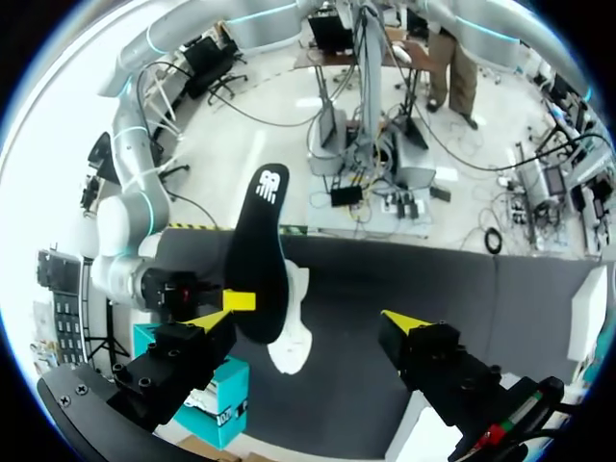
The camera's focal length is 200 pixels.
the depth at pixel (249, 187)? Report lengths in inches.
Roughly 11.2in from the viewpoint.

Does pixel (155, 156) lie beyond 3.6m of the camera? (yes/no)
No.

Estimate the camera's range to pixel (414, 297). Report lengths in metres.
Somewhere near 0.444m.

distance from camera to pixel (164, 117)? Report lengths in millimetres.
About 1882mm from the camera.

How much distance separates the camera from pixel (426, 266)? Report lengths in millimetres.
I'd estimate 455mm.

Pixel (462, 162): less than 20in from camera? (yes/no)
No.

